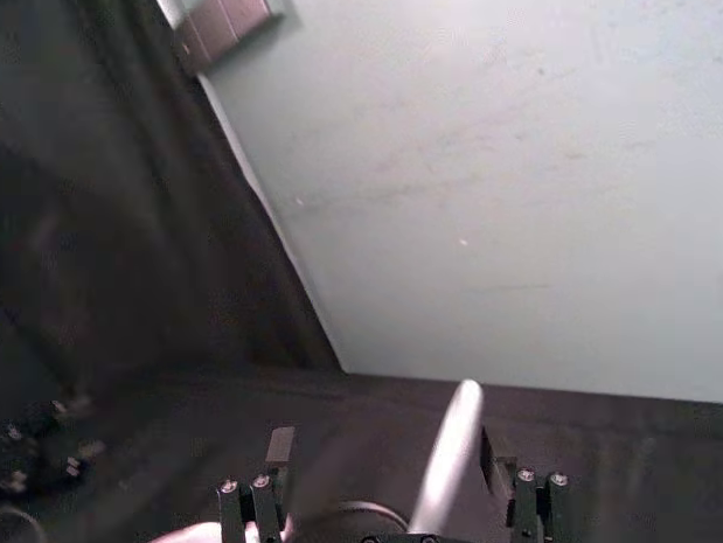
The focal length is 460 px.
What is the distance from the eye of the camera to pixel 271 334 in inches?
40.47

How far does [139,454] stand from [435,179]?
22.74 inches

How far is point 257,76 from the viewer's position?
2.741ft

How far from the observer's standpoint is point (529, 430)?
37.7 cm

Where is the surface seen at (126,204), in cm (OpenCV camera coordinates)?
(-45.3, -12.9, 87.9)

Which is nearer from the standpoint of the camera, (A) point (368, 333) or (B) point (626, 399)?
(B) point (626, 399)

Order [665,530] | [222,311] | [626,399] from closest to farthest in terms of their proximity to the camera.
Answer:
1. [665,530]
2. [626,399]
3. [222,311]

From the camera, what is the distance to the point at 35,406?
81.4cm

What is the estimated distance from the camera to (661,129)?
53.7cm

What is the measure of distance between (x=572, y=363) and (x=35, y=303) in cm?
93.4

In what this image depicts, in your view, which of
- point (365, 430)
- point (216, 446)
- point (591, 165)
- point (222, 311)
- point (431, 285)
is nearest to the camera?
point (365, 430)

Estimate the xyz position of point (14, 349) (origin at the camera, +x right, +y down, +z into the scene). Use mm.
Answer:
(-606, 137, 790)

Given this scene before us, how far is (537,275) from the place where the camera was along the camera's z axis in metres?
0.71

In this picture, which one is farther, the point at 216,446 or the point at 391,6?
the point at 391,6

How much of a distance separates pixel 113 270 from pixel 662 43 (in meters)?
0.93

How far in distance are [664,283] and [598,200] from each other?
0.470 ft

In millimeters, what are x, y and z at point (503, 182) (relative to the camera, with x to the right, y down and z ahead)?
(208, -130, 673)

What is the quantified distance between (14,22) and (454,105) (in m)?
0.74

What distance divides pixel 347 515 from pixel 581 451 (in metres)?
0.23

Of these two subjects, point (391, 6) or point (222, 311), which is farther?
point (222, 311)

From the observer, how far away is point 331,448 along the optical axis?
0.46 meters

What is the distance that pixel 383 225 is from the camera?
2.752 ft

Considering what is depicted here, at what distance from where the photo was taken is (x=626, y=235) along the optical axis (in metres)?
0.61
